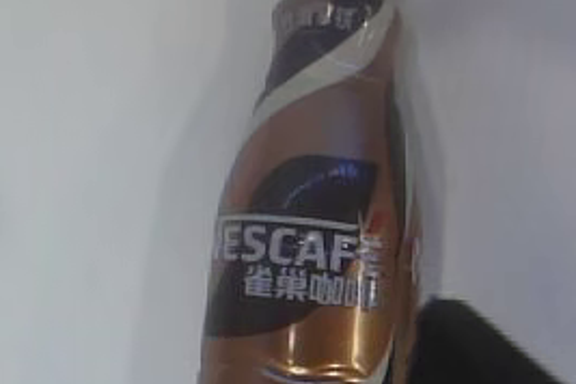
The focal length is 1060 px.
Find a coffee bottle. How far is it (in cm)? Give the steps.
Position in the image: (316, 242)
Opposite edges: (221, 198), (415, 211)
Size in pixels = √((415 - 221)² + (211 - 198)²) = 194 px
True size ≈ 5.2 cm
Depth = focal length · true size / size in pixels = 1060 · 5.2 / 194 = 28.4 cm
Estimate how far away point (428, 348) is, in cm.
10.9
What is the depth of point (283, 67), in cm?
30.3
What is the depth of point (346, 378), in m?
0.265
